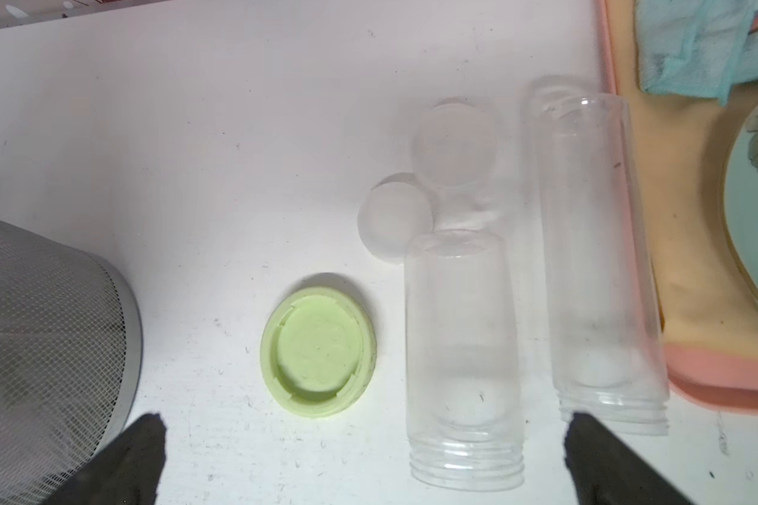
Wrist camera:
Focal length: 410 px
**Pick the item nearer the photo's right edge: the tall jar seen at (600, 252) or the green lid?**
the tall jar

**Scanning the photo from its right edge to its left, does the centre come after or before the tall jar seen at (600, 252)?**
after

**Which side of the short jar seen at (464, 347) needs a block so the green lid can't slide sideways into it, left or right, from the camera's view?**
left

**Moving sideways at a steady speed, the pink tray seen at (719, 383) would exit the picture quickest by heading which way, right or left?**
right

